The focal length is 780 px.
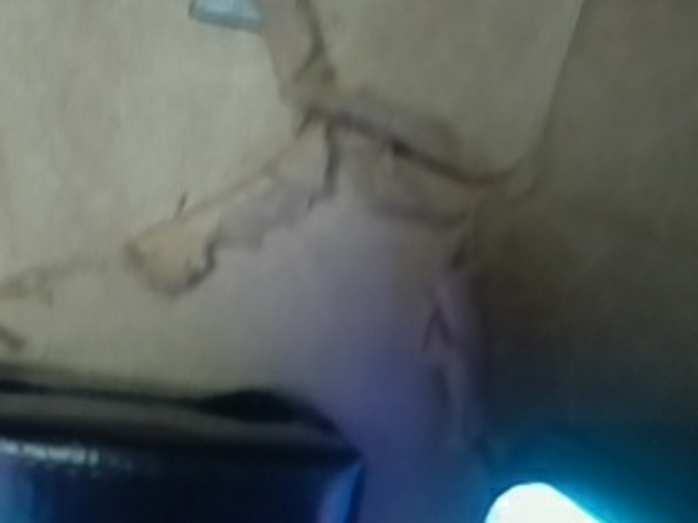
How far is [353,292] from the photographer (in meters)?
0.08

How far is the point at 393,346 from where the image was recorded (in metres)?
0.08

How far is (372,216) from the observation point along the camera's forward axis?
0.271 feet

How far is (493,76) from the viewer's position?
0.273 ft

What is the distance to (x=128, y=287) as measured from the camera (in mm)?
80

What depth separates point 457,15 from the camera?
8.2 centimetres

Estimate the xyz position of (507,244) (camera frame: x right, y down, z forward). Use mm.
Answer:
(16, -2, 84)

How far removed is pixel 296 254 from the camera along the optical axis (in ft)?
0.27

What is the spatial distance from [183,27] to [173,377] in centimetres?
3.7

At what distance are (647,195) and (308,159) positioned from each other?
0.03 metres

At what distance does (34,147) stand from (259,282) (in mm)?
28

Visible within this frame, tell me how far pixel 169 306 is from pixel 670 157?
0.174ft

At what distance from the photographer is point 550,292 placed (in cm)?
8.5

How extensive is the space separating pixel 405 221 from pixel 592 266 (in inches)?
0.76

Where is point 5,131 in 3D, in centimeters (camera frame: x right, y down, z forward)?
(-3.6, -1.4, 7.7)

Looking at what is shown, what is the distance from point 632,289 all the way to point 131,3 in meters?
0.06

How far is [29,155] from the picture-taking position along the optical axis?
7.8 centimetres

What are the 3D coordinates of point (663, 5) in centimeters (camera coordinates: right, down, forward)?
(3.2, -2.6, 8.5)
